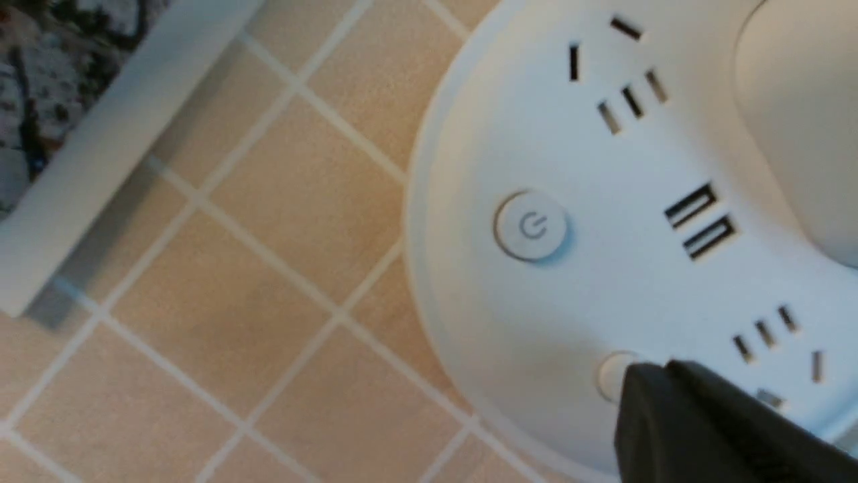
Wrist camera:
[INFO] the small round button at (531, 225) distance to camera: 13.3 centimeters.
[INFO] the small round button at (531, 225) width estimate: 1.6 centimeters.
